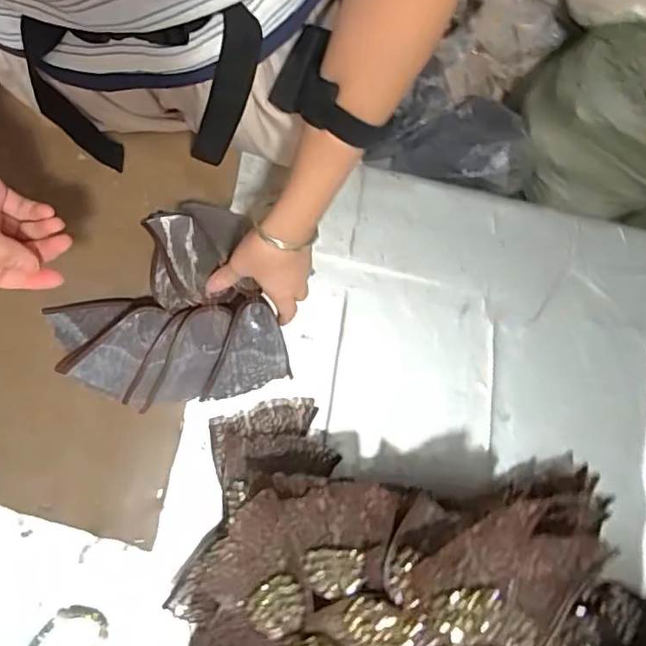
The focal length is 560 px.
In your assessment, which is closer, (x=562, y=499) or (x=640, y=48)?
(x=562, y=499)

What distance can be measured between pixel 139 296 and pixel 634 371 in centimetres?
54.8

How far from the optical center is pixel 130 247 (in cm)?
59.7

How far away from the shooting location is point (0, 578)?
0.564 metres

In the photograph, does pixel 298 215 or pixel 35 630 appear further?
pixel 35 630

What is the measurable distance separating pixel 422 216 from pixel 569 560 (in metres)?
0.359

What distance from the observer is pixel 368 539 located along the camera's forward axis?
53.2cm

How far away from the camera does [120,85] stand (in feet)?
1.269

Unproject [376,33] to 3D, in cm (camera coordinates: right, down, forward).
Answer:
(3.3, -19.1, 35.5)

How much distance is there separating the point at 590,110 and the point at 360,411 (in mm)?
898

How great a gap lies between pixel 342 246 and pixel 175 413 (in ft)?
0.856

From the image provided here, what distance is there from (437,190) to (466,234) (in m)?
0.061

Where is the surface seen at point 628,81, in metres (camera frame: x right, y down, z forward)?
(0.567, -0.472, 1.127)

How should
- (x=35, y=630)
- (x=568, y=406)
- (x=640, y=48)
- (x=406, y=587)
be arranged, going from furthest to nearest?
(x=640, y=48), (x=568, y=406), (x=35, y=630), (x=406, y=587)

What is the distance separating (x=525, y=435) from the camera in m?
0.665

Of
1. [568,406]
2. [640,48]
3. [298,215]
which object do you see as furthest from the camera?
[640,48]

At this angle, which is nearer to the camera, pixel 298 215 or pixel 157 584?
pixel 298 215

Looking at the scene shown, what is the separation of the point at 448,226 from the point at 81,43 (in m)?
0.457

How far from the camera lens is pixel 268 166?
0.641 m

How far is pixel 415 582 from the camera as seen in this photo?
497 millimetres

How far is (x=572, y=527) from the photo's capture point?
593 mm

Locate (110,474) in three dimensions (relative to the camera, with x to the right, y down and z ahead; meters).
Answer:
(-0.228, 0.154, 0.589)

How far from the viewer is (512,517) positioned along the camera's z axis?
50.3cm
